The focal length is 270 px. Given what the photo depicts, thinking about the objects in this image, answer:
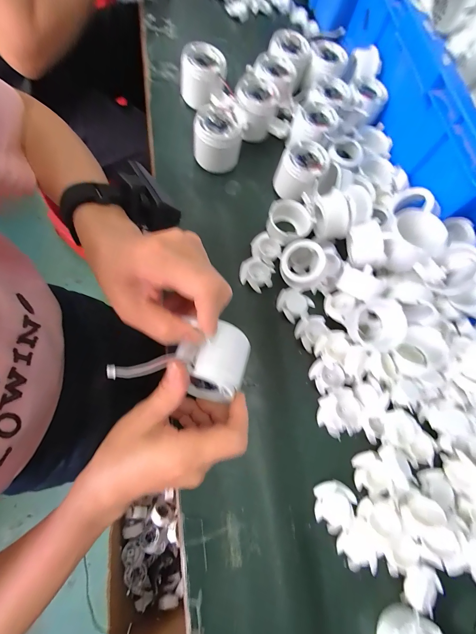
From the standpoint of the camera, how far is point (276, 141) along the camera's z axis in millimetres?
410

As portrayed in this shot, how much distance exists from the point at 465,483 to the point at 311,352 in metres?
0.201

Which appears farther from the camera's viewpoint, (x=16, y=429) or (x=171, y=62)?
(x=171, y=62)

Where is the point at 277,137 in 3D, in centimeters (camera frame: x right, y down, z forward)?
(5.3, -25.3, 40.7)

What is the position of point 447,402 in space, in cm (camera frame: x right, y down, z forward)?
(23.2, 9.8, 31.4)

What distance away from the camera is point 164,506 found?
70.0cm

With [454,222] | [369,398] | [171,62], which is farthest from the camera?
[171,62]

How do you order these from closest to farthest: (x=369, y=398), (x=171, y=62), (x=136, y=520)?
(x=369, y=398) < (x=171, y=62) < (x=136, y=520)

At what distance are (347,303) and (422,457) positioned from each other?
184mm

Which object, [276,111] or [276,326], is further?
[276,111]

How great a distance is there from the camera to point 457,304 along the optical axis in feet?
1.075

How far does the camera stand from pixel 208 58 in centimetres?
38.1

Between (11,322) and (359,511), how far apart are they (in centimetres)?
37.0

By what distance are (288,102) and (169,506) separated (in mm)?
910

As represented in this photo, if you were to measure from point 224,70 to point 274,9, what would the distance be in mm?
287

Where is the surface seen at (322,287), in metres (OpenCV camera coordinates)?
(0.103, -0.034, 0.345)

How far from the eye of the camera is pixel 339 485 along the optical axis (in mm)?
270

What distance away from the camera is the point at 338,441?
293 mm

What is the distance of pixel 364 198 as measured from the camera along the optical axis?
13.19 inches

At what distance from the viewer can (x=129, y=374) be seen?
0.163 metres

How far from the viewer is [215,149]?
13.43 inches

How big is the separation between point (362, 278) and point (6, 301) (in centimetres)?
34.1

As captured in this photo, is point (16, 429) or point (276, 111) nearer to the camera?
point (16, 429)
